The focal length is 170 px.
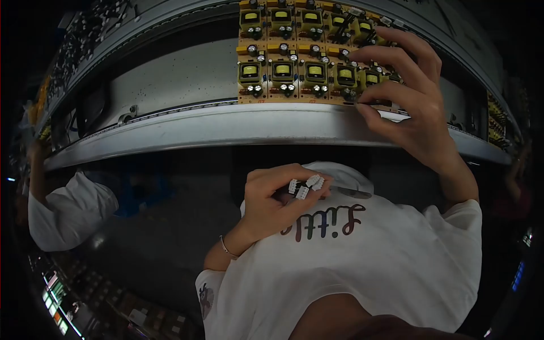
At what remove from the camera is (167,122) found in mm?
183

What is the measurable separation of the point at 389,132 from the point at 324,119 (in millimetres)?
76

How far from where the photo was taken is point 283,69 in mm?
160

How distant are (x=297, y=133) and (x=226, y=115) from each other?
8.3 centimetres

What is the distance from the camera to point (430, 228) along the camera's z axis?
160 mm

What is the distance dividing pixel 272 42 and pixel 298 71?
0.165 ft

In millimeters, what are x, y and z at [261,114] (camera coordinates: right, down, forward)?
(-17, -68, 182)

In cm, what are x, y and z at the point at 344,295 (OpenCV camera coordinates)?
(6.5, 11.3, 12.9)

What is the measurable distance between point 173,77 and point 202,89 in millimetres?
80

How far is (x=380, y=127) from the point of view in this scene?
0.135m

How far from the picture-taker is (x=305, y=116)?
0.601ft

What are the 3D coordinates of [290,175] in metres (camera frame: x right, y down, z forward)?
(0.012, -0.002, 0.155)

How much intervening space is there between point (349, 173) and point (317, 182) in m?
0.246

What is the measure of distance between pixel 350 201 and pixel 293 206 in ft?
0.353

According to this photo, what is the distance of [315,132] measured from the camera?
18.8 centimetres

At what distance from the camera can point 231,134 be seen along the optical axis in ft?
0.618

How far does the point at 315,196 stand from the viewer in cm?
16.4

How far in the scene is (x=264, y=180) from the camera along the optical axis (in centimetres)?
15.7
